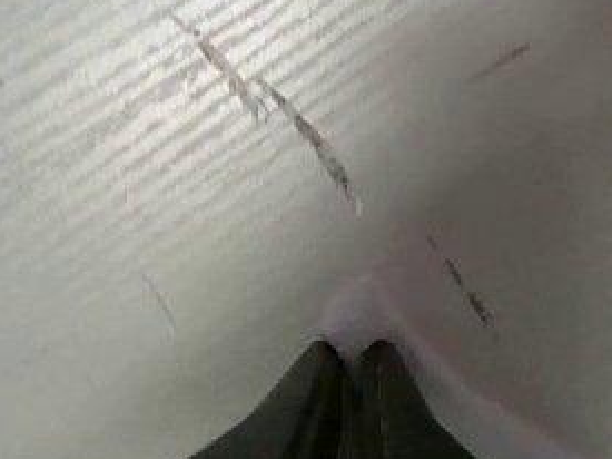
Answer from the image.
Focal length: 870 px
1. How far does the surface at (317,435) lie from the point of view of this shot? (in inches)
I'd estimate 4.4 in.
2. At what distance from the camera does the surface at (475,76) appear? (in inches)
About 5.4 in from the camera.
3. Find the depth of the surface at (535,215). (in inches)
Maybe 5.5 in.
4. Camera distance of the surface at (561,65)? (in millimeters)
I'd say 134 mm.
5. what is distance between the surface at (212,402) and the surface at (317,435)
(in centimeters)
About 4.6 cm.
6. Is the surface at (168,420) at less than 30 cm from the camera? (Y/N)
Y.
